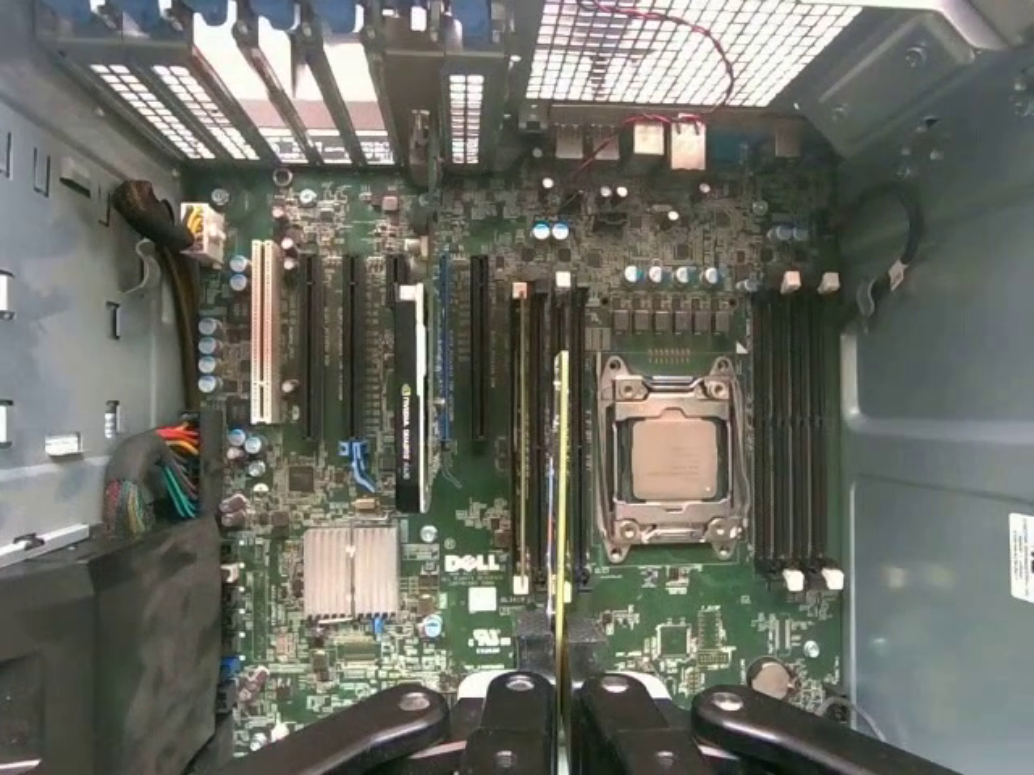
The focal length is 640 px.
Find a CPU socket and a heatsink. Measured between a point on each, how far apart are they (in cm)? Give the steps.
CPU socket: at (671, 452), depth ≈ 31.7 cm
Heatsink: at (348, 570), depth ≈ 30.2 cm
Offset across the image ≈ 16.5 cm
Depth offset = 31.7 - 30.2 = 1.5 cm
Straight-line distance = sqrt(offset across the image^2 + depth offset^2) = sqrt(16.5^2 + 1.5^2) = 16.6 cm
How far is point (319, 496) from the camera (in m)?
0.311
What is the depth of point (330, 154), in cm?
29.8
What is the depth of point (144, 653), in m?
0.219
